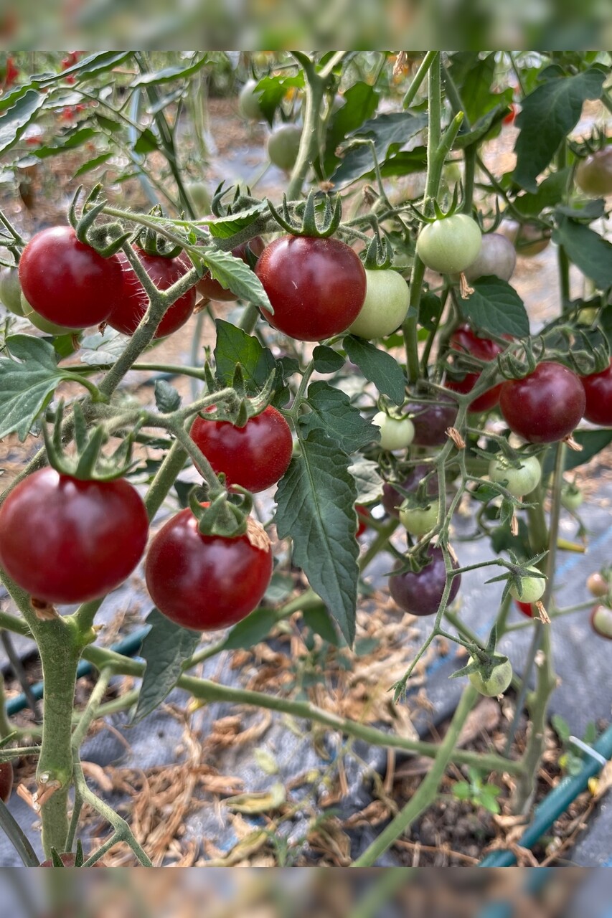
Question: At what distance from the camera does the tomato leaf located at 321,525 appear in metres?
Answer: 0.243

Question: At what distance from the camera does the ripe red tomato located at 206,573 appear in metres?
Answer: 0.219

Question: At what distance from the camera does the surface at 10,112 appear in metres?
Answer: 0.293

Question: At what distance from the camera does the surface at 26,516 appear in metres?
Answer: 0.190

